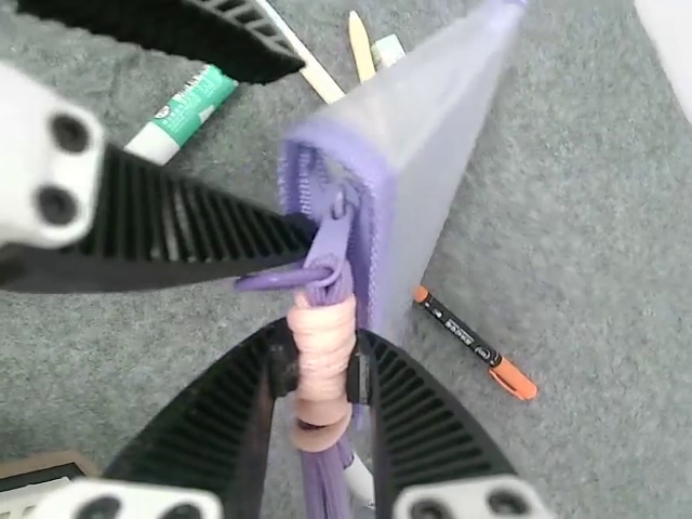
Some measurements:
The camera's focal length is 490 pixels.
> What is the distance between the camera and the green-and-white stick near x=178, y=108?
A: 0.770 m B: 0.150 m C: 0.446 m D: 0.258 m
D
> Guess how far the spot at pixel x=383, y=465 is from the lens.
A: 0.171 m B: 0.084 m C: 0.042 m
B
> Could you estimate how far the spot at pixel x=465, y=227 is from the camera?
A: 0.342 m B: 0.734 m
A
